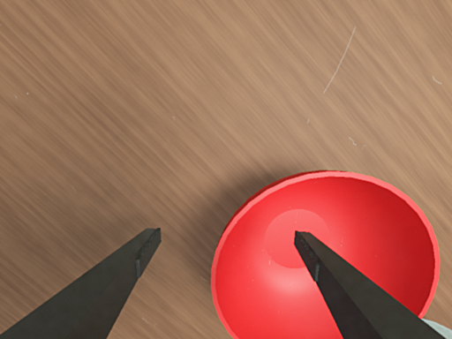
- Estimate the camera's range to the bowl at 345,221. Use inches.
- Somewhere near 7.5 in.
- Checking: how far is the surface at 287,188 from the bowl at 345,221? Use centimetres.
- Best guess: 6.9 cm.
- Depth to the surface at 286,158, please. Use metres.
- It's about 0.189 m away.
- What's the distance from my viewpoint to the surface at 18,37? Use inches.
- Roughly 6.7 in.
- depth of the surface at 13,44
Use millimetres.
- It's about 172 mm away.
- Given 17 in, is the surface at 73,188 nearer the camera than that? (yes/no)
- yes
